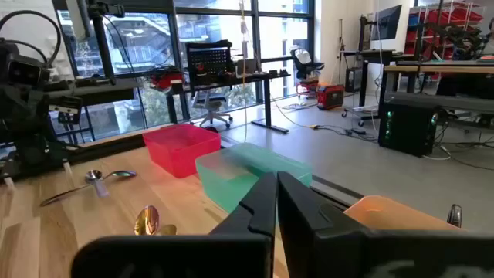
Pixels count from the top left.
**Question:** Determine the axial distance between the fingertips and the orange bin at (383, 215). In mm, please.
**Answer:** Around 161 millimetres

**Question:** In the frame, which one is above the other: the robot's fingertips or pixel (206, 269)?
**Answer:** The robot's fingertips

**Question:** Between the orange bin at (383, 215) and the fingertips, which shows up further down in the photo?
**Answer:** The orange bin at (383, 215)

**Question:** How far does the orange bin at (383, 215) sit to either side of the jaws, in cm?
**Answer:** Right: 15 centimetres

